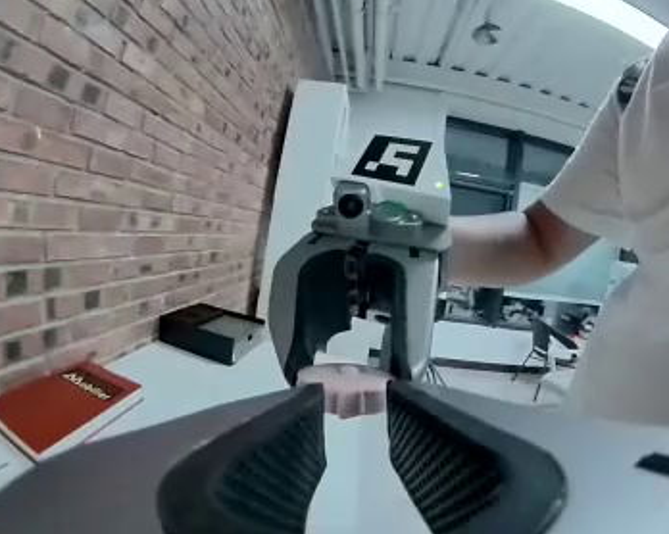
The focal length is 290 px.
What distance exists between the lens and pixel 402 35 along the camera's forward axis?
202.6 centimetres

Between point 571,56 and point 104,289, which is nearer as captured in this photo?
point 104,289

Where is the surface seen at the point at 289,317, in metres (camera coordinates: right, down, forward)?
(-0.025, 0.029, 0.162)

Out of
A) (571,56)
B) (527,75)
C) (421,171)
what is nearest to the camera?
(421,171)

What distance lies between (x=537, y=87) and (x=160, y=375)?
3639mm

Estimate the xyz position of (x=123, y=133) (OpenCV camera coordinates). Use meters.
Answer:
(-0.472, -0.284, 0.525)

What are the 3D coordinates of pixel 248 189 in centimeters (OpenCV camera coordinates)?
(-39.3, -35.0, 126.5)

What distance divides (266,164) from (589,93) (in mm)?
3242

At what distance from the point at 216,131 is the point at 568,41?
8.782 feet

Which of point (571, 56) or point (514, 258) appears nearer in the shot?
point (514, 258)

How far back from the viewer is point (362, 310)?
23.0 centimetres

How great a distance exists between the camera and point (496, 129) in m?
2.757

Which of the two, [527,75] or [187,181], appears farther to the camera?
[527,75]

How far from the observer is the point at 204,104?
0.783m

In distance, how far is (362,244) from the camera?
20.2cm

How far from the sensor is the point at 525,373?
2.571 metres

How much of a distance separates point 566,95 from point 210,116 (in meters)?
3.416

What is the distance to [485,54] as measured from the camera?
78.91 inches

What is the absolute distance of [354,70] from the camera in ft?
7.121

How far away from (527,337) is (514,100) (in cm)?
248.1

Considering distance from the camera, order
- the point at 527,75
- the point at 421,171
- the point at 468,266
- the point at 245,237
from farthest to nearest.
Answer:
the point at 527,75 > the point at 245,237 > the point at 468,266 > the point at 421,171

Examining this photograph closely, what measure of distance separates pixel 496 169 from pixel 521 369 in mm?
2146

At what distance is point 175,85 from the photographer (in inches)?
24.95
